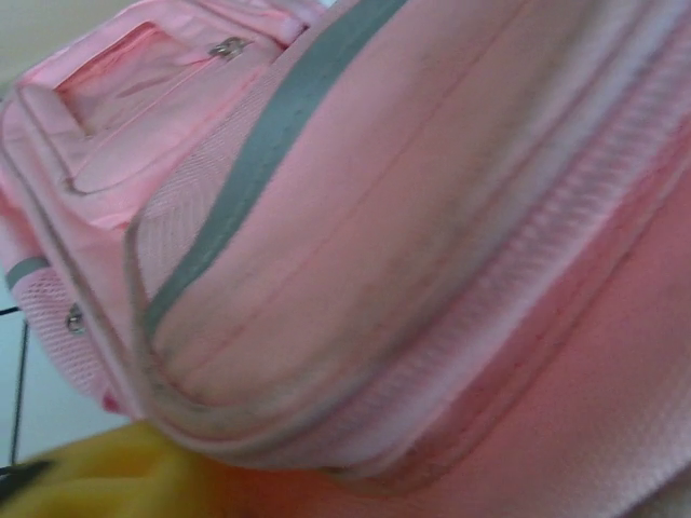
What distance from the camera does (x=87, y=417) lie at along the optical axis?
24.7cm

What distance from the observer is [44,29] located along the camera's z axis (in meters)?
0.346

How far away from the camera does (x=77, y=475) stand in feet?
0.200

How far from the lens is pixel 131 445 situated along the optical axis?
7.0 cm

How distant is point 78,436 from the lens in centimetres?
24.4

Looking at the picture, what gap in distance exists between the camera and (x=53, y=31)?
348 mm

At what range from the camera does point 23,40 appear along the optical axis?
35.0 centimetres
